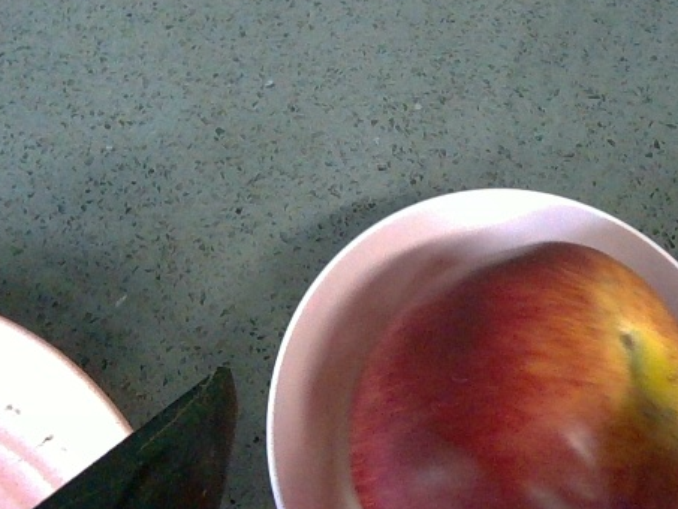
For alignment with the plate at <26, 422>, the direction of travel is left.
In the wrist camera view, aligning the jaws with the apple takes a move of 0.012 m right and 0.010 m down.
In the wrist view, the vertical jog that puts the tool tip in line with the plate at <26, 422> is 0.054 m down.
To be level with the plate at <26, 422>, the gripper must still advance 0.047 m.
